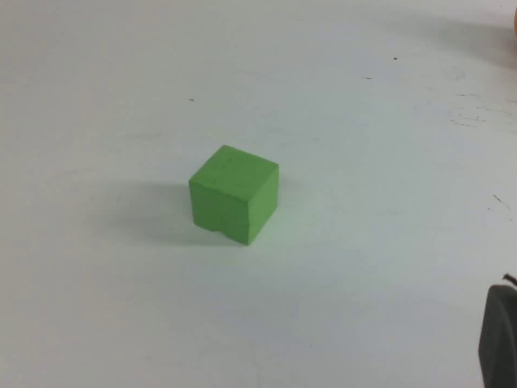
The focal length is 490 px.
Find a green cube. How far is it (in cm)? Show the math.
Position in the image: (234, 183)
Edges: (218, 230), (248, 153)
Span in pixels = sqrt((248 - 218)^2 + (230 - 153)^2) = 83 px
Real span: about 4.6 cm
Distance = focal length * real span / span in pixels = 490 * 4.6 / 83 = 27.2 cm
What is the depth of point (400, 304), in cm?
25.7
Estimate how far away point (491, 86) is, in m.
0.431
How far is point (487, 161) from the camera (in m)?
0.353
